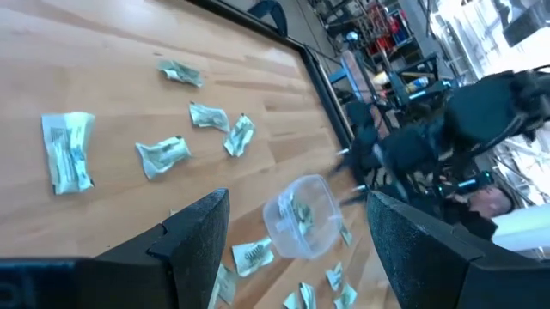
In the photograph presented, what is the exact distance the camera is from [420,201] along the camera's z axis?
0.35m

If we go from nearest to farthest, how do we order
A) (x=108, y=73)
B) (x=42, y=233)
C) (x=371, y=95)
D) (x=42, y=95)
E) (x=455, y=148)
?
(x=42, y=233) < (x=42, y=95) < (x=108, y=73) < (x=455, y=148) < (x=371, y=95)

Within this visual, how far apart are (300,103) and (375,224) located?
562mm

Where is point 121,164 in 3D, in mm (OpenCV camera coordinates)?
(-130, 6, 232)

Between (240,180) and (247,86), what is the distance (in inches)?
7.30

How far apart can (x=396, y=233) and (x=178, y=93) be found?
29.5 centimetres

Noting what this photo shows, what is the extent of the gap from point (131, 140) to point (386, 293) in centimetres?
61.4

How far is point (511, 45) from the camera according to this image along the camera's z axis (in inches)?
141.73

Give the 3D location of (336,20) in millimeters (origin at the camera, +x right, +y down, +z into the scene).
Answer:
(928, -2141, 4326)

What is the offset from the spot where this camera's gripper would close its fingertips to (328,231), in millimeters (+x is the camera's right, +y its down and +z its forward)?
(68, 93, 309)

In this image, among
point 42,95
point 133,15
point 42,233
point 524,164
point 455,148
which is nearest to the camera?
point 42,233

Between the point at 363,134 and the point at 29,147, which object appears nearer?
the point at 29,147

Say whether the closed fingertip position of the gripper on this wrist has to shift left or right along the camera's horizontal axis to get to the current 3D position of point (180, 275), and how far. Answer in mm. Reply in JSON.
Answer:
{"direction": "left", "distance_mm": 33}

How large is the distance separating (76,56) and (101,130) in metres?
0.07

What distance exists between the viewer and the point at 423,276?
0.242ft

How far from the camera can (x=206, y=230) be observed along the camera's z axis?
0.08m

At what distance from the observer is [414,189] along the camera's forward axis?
0.36 meters

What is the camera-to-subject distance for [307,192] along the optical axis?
1.450 ft

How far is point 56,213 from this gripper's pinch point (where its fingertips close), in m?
0.17

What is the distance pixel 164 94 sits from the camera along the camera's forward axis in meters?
0.30

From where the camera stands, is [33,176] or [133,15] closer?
[33,176]

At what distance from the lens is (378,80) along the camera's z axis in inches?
81.38

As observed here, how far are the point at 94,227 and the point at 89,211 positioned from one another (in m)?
0.01

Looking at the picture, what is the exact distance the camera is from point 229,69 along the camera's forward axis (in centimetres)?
43.9

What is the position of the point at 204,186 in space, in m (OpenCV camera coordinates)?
(-0.078, 0.032, 0.299)

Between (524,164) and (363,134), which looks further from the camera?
(524,164)

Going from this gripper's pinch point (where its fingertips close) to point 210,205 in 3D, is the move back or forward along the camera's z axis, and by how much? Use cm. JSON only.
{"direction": "back", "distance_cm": 2.0}
